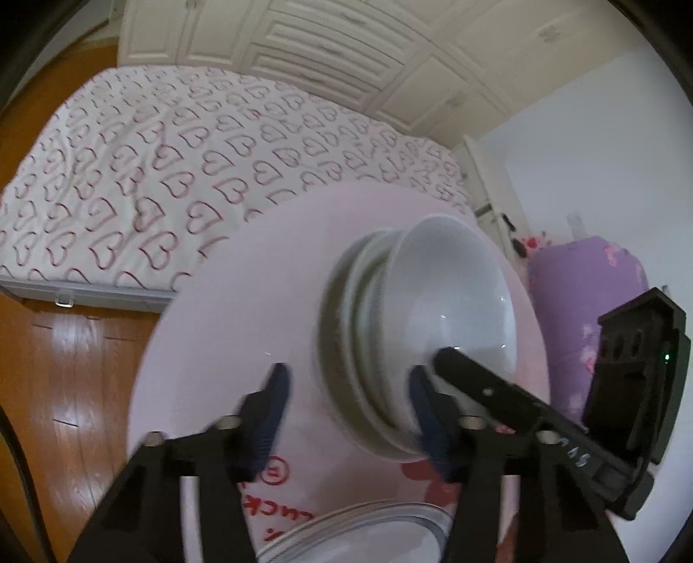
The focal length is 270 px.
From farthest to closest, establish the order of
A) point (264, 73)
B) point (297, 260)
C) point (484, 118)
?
point (484, 118)
point (264, 73)
point (297, 260)

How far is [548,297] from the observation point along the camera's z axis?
1.699 ft

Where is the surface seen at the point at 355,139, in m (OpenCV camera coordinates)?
(0.059, -0.661, 1.024)

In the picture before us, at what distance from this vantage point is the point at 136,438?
0.458 ft

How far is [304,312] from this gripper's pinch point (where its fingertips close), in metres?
0.11

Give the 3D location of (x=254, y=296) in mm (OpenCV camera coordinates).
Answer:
(-71, -1, 219)

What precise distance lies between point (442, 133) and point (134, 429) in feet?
6.60

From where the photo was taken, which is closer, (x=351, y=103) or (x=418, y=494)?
(x=418, y=494)

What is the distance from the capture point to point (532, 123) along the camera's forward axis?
1.21 meters

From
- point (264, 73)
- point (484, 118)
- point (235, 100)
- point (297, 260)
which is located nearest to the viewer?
point (297, 260)

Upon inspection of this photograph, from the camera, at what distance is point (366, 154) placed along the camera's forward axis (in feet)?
3.36

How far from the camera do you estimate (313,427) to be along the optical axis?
21.1cm

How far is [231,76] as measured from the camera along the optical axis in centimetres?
81.9

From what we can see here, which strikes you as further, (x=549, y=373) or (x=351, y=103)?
(x=351, y=103)

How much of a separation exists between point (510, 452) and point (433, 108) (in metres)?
1.84

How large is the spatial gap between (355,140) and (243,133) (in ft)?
1.59

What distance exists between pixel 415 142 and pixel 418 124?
40.4 cm

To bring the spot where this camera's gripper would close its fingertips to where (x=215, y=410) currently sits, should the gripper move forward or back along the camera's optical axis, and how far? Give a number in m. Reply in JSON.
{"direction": "forward", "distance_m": 0.048}

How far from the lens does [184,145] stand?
24.89 inches

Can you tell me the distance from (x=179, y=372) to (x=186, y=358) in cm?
1.2

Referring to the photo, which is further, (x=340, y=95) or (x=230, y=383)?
(x=340, y=95)

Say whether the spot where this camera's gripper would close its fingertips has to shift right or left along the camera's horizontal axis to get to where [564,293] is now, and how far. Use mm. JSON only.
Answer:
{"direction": "right", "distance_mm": 510}

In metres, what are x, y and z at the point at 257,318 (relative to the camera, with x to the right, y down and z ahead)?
(-0.068, 0.017, 0.216)

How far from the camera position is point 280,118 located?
855 millimetres

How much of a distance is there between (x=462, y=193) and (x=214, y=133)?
1.16 metres

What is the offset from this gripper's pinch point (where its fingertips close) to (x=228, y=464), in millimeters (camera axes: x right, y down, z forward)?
(-30, 9, -72)

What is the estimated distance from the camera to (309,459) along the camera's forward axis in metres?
0.20
